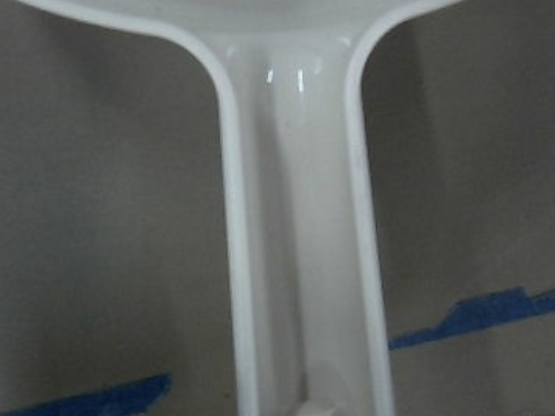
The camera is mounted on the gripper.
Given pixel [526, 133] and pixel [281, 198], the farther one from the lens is pixel [526, 133].
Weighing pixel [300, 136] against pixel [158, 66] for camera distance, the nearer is pixel [300, 136].
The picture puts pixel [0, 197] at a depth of 21.7 cm.
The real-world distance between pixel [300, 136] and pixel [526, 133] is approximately 9.4 cm.
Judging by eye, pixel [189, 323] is 22.1 cm from the camera.
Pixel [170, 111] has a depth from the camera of 21.5 cm.
